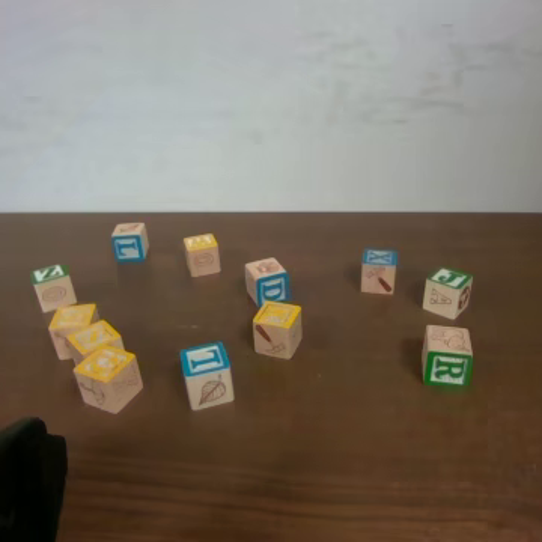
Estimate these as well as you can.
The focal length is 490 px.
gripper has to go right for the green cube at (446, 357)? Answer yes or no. yes
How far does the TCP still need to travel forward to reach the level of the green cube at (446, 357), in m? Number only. 0.211
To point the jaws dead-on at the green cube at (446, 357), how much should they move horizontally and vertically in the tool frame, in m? right 0.106; down 0.125
